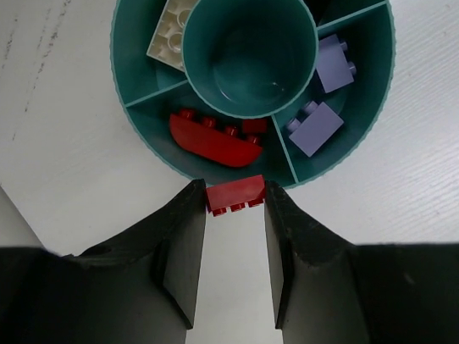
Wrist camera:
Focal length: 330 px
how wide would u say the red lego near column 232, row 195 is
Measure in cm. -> 1.2 centimeters
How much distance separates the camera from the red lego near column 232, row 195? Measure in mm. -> 134 millimeters
